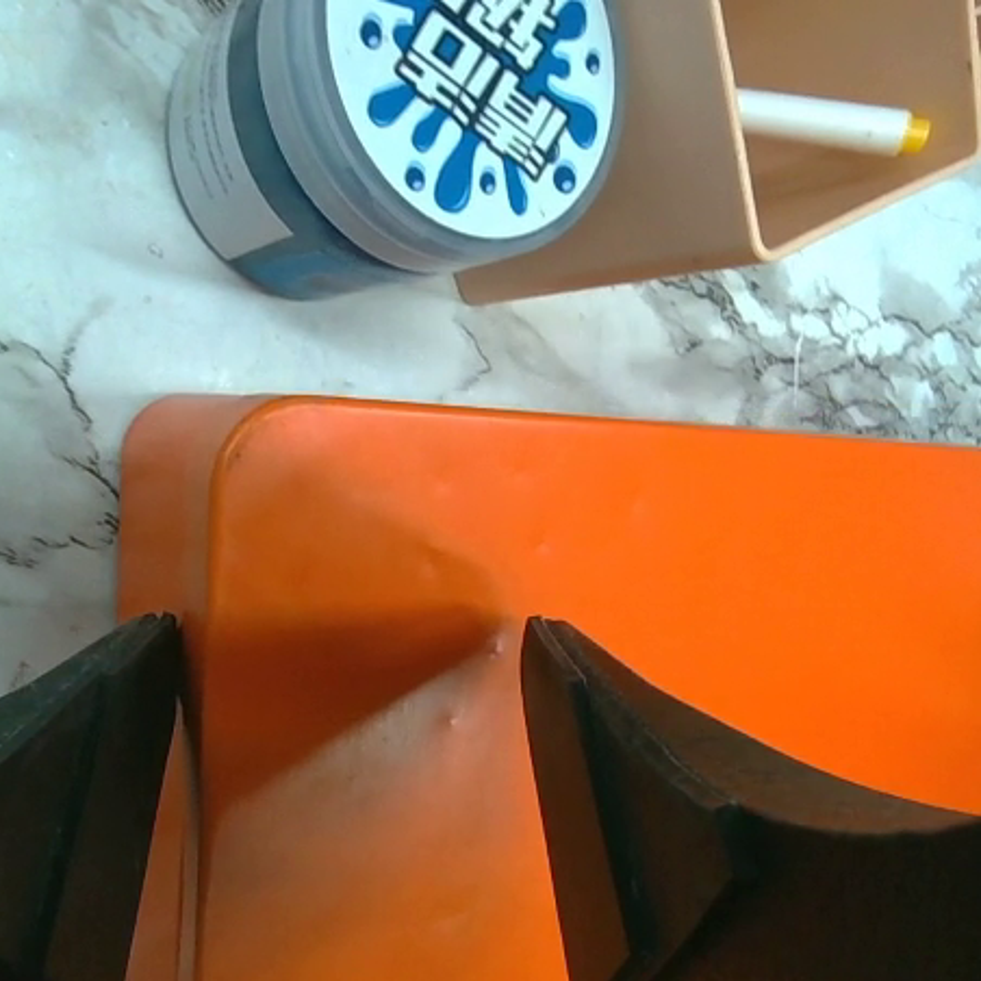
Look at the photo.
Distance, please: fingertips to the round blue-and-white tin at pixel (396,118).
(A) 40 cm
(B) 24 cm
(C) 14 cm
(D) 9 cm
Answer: D
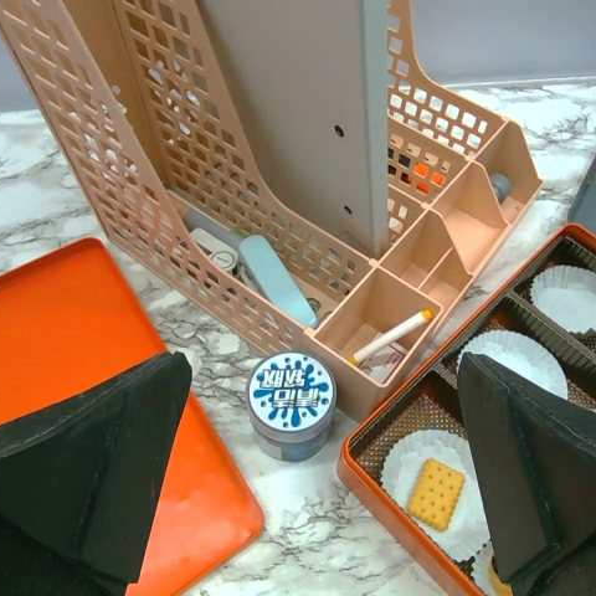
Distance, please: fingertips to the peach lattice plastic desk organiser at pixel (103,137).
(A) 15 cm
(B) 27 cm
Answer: B
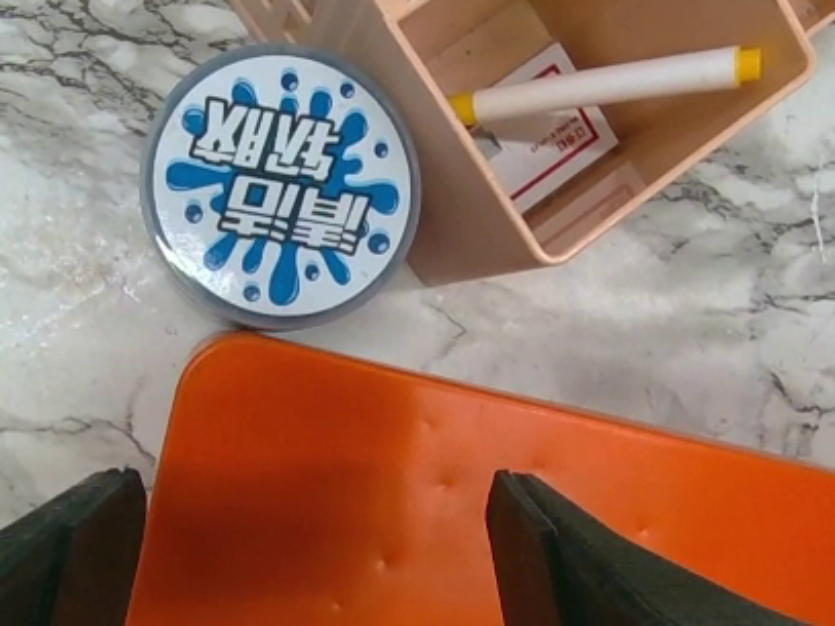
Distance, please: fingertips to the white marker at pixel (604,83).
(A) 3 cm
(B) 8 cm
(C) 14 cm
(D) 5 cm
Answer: C
